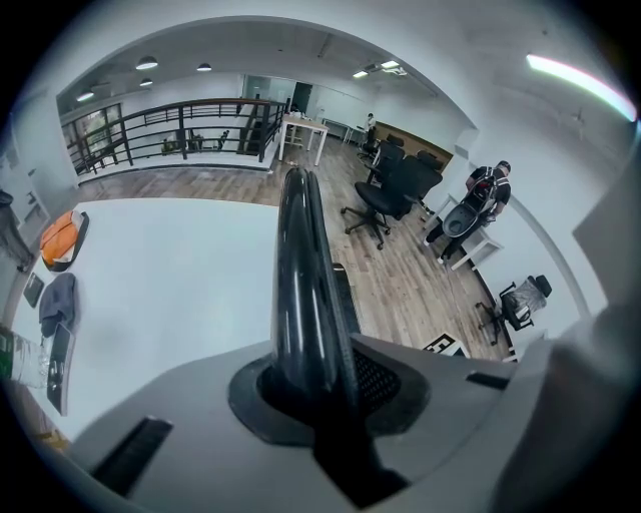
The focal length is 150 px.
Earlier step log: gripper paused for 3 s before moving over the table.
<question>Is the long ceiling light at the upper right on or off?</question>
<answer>It's on, glowing bright white.</answer>
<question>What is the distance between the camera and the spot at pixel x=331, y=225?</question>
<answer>1.68 metres.</answer>
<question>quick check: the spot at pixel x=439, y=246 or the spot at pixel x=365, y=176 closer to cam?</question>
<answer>The spot at pixel x=439, y=246.</answer>
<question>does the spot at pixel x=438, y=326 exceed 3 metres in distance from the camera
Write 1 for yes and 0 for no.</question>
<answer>0</answer>
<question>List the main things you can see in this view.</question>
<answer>A white table with an orange item and a dark cloth item on it, black office chairs, smaller tables, a dark railing and a couple of people.</answer>
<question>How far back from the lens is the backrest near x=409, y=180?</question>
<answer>1.45 metres.</answer>
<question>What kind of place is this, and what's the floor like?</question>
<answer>It's an indoor office-like room with white walls and a wood-look plank floor.</answer>
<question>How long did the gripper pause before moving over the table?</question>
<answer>3 s</answer>
